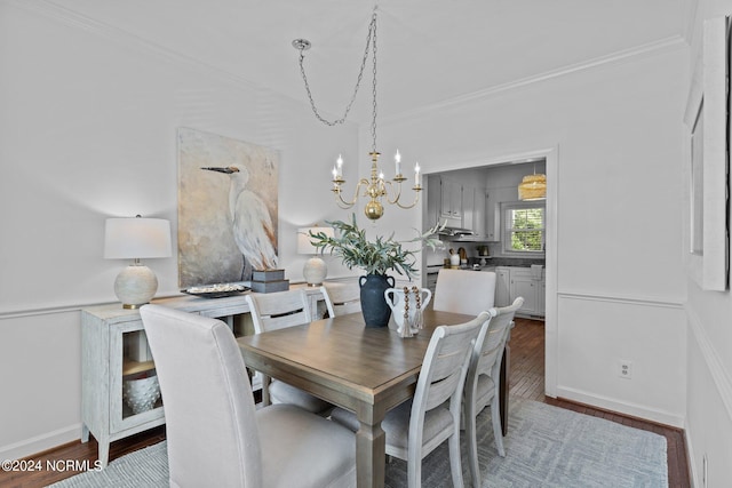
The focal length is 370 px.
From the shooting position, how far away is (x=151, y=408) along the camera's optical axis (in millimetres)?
2350

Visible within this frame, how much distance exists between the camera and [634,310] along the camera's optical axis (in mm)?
2781

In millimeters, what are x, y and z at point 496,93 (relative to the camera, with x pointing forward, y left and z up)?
(3434, -1210, 1394)

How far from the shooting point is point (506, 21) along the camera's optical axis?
2416 millimetres

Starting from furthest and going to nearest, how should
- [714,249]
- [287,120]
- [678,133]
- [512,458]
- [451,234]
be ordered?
[451,234], [287,120], [678,133], [512,458], [714,249]

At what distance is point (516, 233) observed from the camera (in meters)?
6.74

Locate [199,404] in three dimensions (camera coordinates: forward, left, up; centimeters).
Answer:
(119, 53, -51)

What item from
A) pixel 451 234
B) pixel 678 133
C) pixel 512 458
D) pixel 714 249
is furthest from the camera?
pixel 451 234

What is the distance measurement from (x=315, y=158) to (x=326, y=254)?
1.04m

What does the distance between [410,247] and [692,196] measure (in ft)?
8.89

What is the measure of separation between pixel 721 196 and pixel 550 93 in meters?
2.42

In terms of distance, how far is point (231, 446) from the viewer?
115cm

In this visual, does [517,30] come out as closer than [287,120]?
Yes

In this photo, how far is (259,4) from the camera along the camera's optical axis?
7.39 feet

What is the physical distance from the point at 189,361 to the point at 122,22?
8.14 feet

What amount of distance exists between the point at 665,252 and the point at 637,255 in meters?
0.16

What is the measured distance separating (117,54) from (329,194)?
221 centimetres

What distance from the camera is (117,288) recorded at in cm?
230

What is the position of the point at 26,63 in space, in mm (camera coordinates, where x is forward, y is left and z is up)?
(2207, 2013, 1073)

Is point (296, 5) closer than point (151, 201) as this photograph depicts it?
Yes

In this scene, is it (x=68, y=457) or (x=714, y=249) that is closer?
(x=714, y=249)

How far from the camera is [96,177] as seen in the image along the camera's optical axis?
8.11ft

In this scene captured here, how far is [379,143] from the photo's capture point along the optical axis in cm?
439
